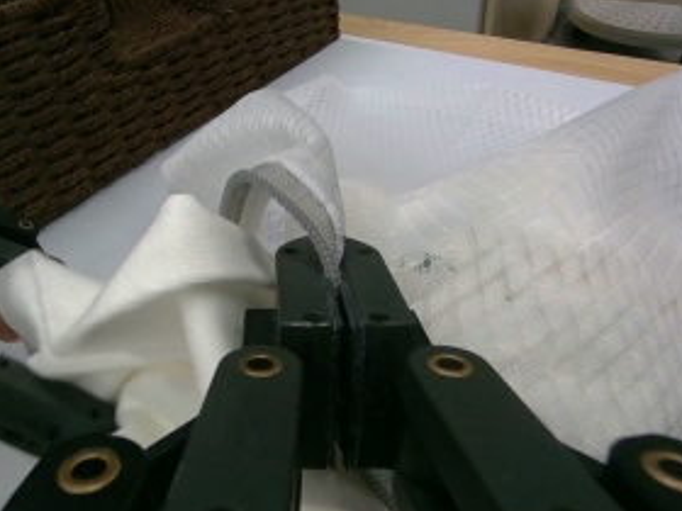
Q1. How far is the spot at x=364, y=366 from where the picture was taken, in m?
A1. Around 0.079 meters.

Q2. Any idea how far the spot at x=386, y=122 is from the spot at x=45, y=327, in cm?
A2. ~27.7 centimeters

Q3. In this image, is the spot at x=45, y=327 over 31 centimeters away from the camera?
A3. no

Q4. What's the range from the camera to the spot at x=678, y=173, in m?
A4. Approximately 0.237 meters.

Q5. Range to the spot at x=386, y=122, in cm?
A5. 36.4 centimeters from the camera.

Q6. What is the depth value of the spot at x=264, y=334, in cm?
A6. 8.9 centimeters.

